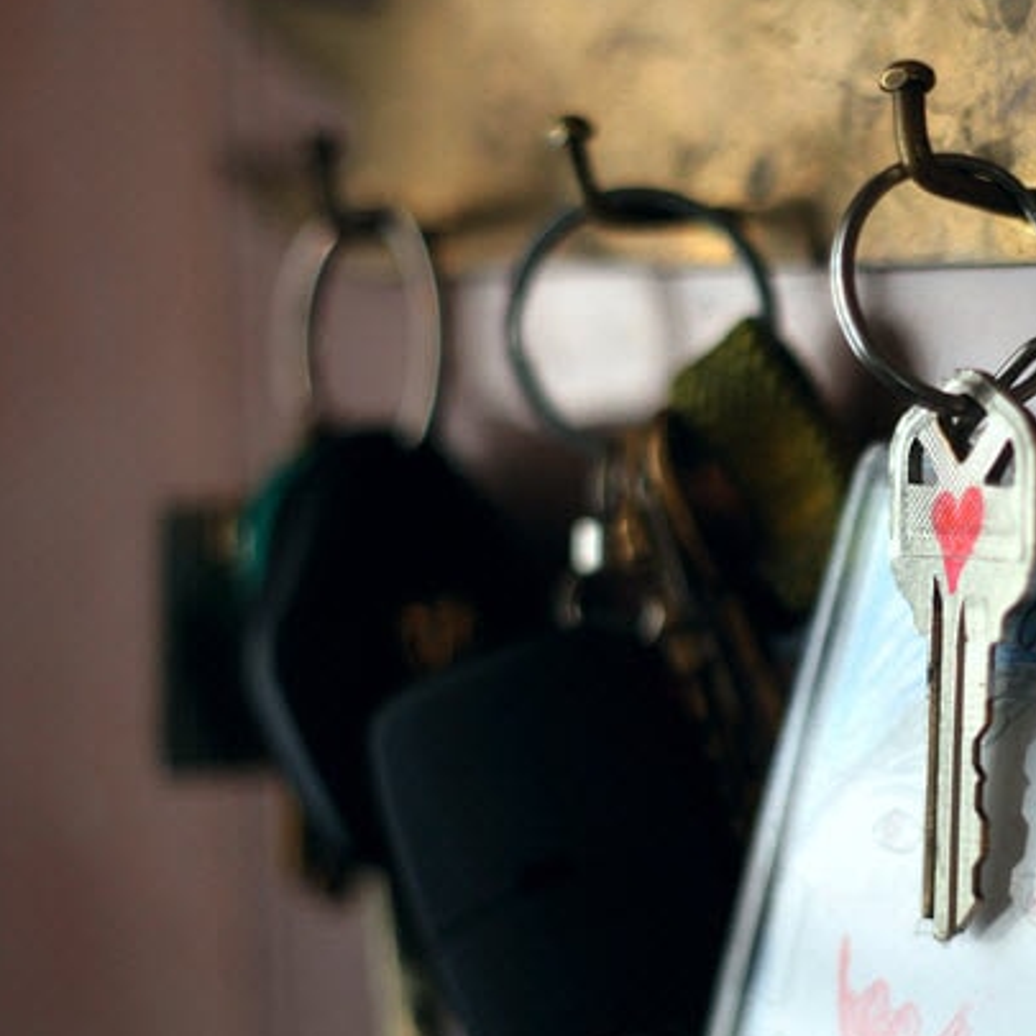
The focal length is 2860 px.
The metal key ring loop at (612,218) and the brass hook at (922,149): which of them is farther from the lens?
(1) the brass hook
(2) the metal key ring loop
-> (2) the metal key ring loop
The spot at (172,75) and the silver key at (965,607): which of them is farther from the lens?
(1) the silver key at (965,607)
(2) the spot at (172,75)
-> (2) the spot at (172,75)
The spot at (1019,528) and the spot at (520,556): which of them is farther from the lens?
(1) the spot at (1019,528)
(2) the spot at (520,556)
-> (2) the spot at (520,556)
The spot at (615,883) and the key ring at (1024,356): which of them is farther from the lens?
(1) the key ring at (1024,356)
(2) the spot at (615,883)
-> (2) the spot at (615,883)
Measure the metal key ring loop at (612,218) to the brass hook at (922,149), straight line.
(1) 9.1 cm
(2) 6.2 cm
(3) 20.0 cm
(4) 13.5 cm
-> (2) 6.2 cm
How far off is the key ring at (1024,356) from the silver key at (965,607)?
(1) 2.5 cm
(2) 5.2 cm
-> (1) 2.5 cm
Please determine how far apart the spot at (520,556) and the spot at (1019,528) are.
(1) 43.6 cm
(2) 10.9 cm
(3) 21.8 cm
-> (2) 10.9 cm
